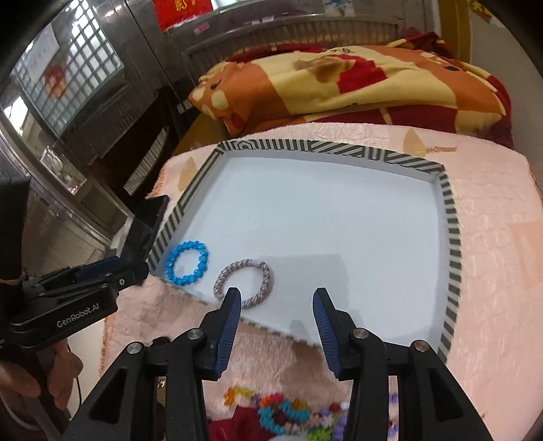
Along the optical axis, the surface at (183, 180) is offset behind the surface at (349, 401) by 200 millimetres.
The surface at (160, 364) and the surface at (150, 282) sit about 229 millimetres from each other.
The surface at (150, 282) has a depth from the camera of 251 millimetres.
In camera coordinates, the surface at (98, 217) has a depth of 1449 millimetres.
